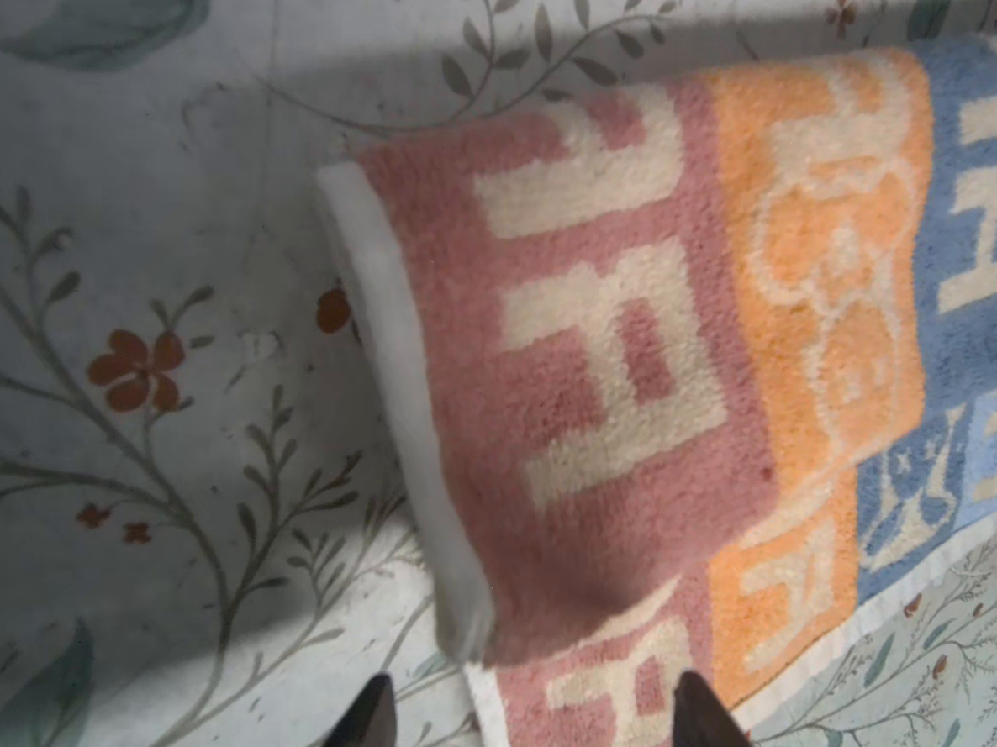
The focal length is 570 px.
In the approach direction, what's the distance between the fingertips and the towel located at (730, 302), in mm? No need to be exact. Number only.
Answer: 39
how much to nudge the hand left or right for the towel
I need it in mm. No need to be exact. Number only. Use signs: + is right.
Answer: 38
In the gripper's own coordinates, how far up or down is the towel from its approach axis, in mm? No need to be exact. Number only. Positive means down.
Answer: -53
